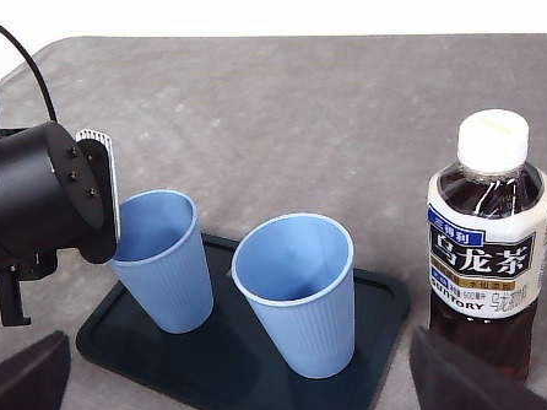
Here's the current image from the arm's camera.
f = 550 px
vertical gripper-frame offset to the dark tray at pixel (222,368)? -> 8.0 inches down.
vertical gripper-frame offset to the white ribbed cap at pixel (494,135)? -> 0.5 inches up.
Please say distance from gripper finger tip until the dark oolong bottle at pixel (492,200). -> 7.7 inches.
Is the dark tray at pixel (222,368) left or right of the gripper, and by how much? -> 0.5 inches left.
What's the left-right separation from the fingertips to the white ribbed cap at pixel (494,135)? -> 4.7 inches right.
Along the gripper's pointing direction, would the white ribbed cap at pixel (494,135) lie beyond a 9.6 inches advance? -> No.
